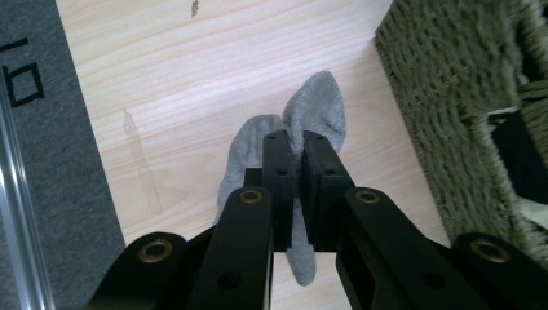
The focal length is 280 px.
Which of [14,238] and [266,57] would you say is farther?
[14,238]

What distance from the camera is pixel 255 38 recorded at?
0.231m

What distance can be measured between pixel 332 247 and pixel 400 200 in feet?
0.497

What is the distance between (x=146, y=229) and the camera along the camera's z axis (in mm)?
222

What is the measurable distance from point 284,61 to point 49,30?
3.538 feet

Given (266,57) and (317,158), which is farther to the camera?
(266,57)

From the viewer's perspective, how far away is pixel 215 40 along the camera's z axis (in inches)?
9.13

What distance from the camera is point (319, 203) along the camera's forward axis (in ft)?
0.279

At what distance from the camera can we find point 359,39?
0.228 meters

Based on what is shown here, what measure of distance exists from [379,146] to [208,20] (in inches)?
6.86

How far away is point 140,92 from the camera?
0.757 feet

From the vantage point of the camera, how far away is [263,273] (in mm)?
52

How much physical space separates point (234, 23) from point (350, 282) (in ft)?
0.721

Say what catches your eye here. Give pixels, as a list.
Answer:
- grey sock (310,109)

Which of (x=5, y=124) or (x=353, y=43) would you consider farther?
(x=5, y=124)

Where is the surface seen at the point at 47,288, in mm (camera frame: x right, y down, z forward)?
(-704, 414, 864)

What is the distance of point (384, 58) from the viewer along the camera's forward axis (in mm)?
219

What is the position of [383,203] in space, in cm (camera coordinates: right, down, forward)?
(2.9, 1.3, 7.4)
